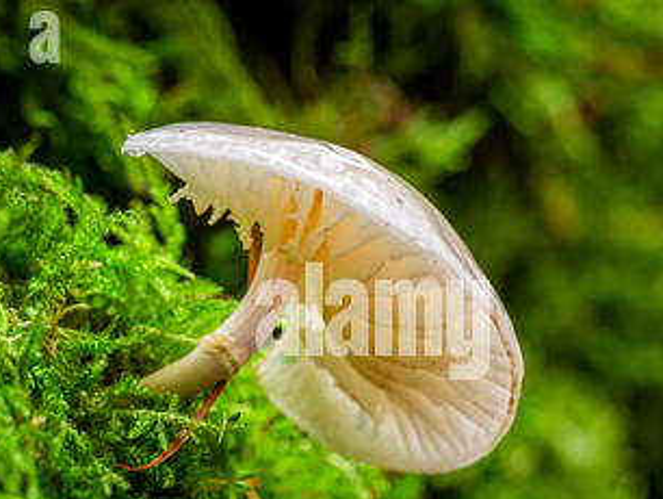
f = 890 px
The distance from the camera to the curved mushroom stem near (x=232, y=330) is 3.2 inches.
The z-distance from the camera to the mushroom near (x=367, y=302) is 3.4 inches.
The thin stick near (x=217, y=389) has a depth from the camera of 3.2 inches.
